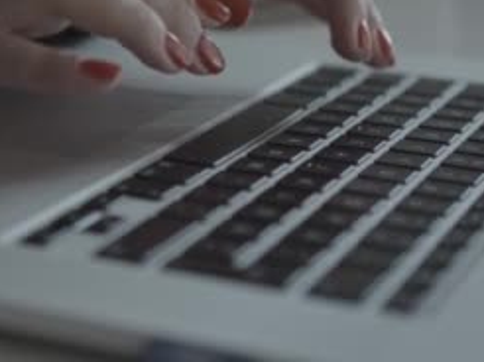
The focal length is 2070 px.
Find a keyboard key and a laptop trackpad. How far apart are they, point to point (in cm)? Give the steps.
Keyboard key: pixel (231, 134), depth ≈ 70.1 cm
Laptop trackpad: pixel (63, 120), depth ≈ 71.7 cm
Gap in the image plane ≈ 5.7 cm
Depth gap = 71.7 - 70.1 = 1.6 cm
Straight-line distance = sqrt(gap in the image plane^2 + depth gap^2) = sqrt(5.7^2 + 1.6^2) = 5.9 cm
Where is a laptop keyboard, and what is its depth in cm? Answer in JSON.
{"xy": [335, 185], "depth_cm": 64.3}
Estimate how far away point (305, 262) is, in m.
0.58
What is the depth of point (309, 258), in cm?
58.2
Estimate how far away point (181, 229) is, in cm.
60.1
